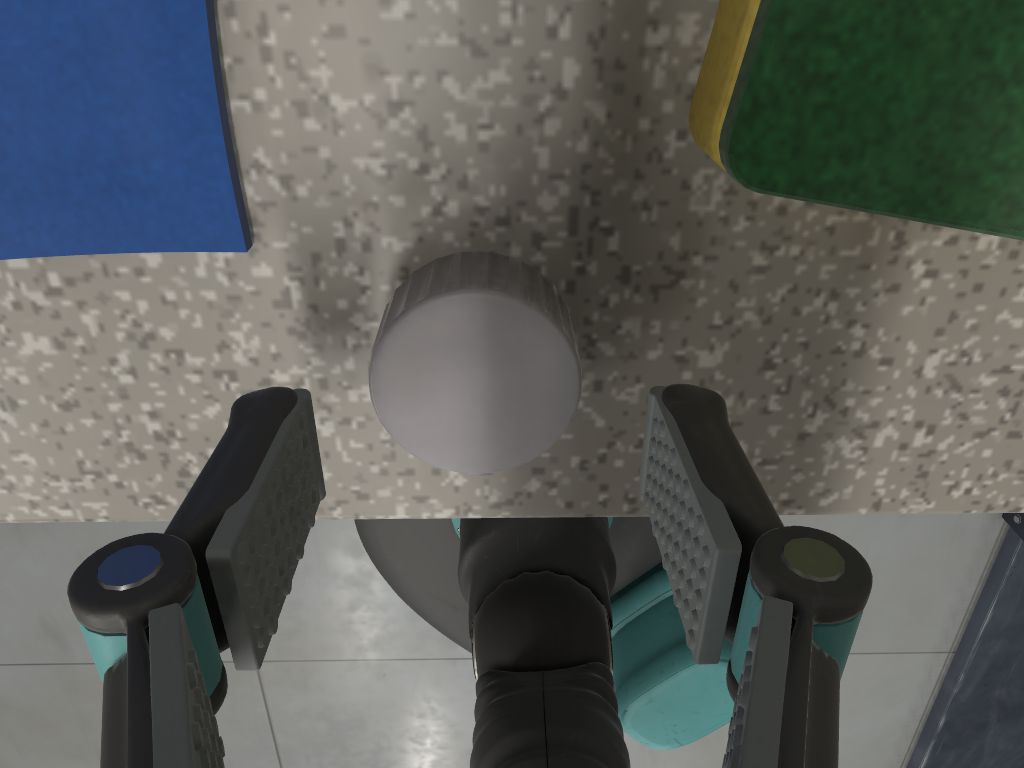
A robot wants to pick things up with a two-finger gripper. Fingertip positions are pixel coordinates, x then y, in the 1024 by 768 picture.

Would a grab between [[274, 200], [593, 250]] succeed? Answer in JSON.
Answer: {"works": false, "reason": "slips"}

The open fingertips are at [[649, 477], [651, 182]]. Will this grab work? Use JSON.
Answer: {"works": false, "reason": "misses"}

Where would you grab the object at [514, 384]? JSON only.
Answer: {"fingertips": [[328, 341], [622, 355]]}

